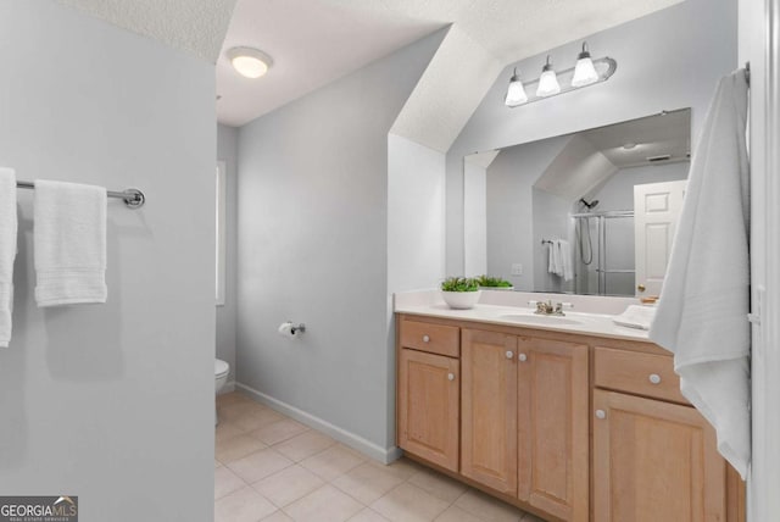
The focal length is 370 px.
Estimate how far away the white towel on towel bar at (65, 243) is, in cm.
96.4
